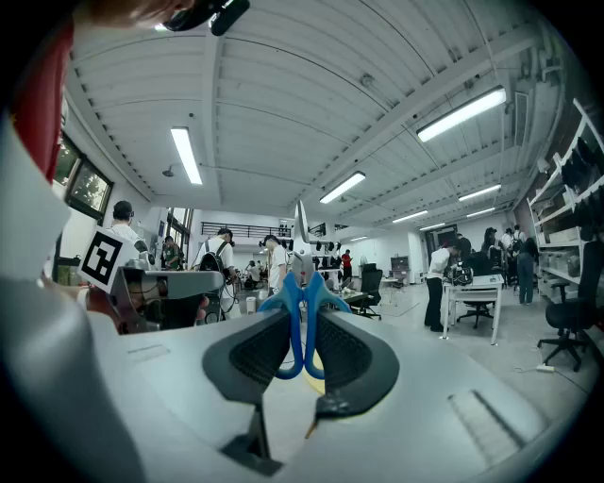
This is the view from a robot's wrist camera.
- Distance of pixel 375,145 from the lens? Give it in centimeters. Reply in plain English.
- Relative to the camera, pixel 375,145 sits at a depth of 176.9 cm.
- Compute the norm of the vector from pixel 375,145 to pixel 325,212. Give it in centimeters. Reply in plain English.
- Pixel 325,212 lies at a distance from pixel 375,145 of about 284.5 cm.
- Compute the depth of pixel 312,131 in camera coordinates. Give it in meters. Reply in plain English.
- The distance from the camera to pixel 312,131 is 1.597 m.
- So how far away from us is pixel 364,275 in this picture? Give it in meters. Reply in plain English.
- Seen from the camera, pixel 364,275 lies at a depth of 2.633 m.
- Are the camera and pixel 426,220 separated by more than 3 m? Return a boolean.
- true
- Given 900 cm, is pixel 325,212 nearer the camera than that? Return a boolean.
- true
